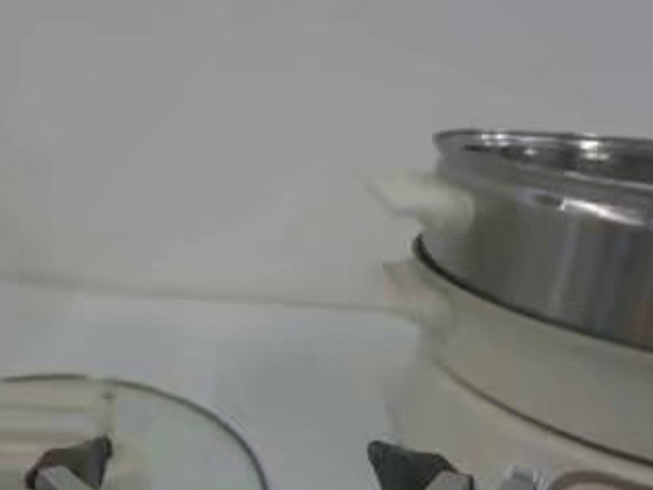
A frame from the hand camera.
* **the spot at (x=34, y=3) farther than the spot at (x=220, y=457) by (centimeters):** 19.2
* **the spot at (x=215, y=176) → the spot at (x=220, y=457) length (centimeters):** 33.5
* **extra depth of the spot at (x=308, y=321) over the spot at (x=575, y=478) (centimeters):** 32.5
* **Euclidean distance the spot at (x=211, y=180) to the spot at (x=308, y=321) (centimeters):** 17.7
